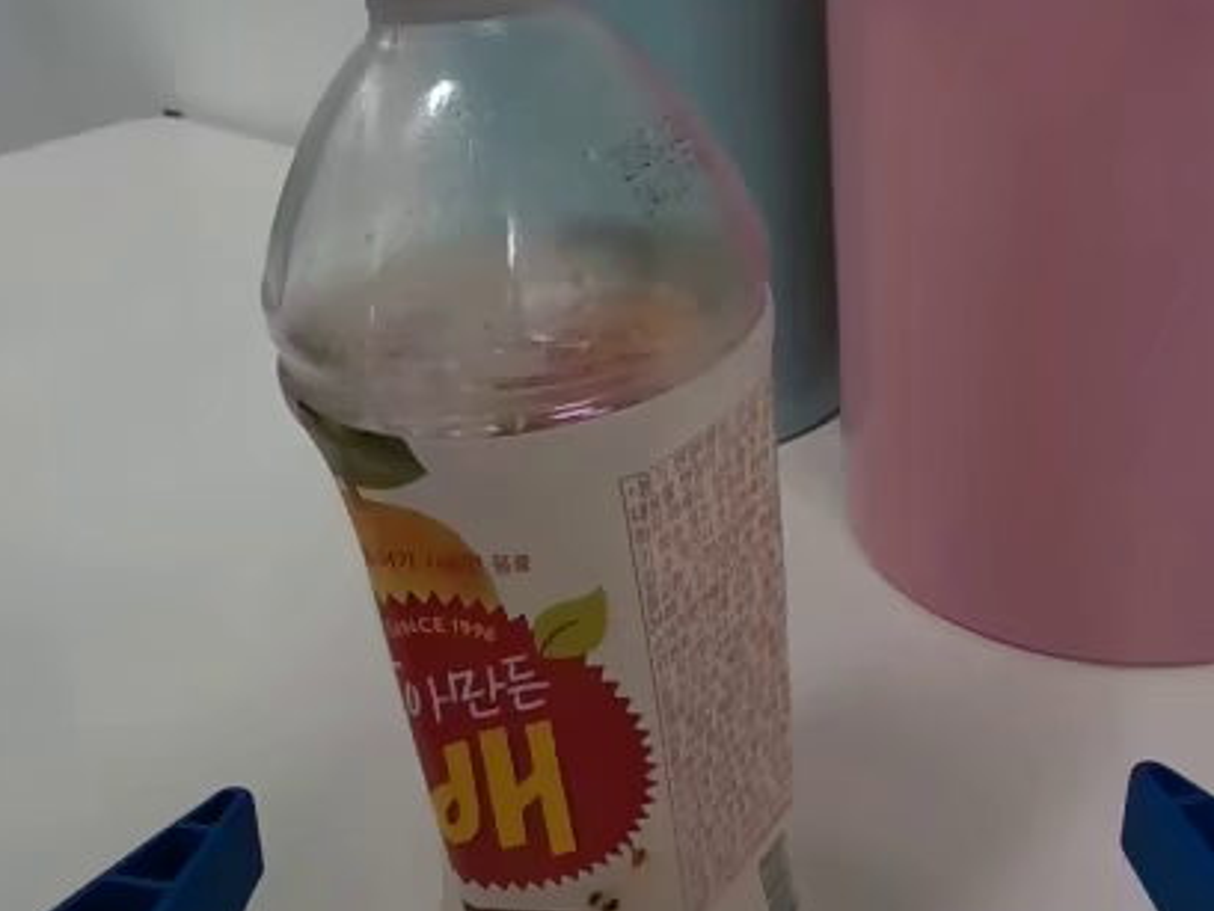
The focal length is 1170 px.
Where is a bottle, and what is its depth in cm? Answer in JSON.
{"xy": [532, 342], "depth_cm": 13.4}
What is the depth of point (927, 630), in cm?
30.7
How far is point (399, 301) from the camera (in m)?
0.13
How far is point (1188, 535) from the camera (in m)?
0.27
